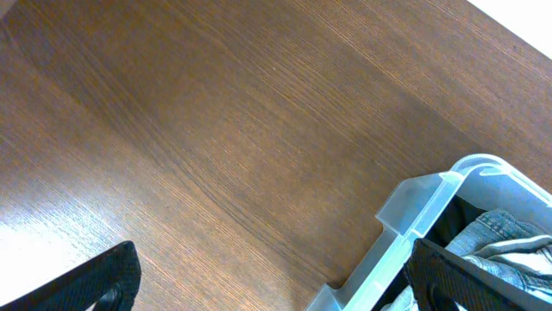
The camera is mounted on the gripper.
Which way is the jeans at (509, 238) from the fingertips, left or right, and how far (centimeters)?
The lateral move that lines the hand up with the jeans at (509, 238) is 27.6 cm to the right.
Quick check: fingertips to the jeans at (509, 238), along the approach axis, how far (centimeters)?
Ignoring sideways offset, the jeans at (509, 238) is ahead of the fingertips along the tool axis by 18.3 cm.
